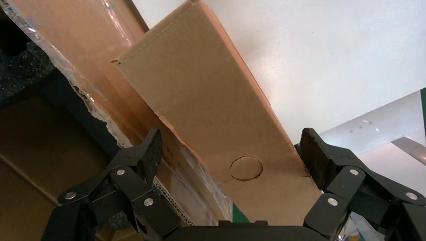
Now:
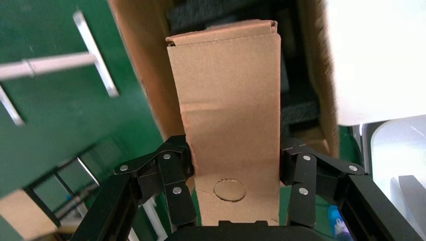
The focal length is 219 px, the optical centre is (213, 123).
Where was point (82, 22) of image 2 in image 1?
out of view
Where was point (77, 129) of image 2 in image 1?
out of view
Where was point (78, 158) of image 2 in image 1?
out of view
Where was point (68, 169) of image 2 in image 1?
out of view
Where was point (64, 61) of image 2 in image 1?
out of view
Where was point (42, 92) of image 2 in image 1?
out of view
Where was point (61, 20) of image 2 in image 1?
out of view
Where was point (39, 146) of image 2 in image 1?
out of view
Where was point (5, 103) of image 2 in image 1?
out of view
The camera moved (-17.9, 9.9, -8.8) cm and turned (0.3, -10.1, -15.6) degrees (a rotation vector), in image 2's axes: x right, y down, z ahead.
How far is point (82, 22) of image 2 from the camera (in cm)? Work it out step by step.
Match in image 1: out of view, so can't triangulate
Depth by eye: about 105.5 cm
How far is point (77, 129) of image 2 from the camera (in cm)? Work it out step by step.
Match in image 1: out of view, so can't triangulate
Depth by eye: about 134.2 cm
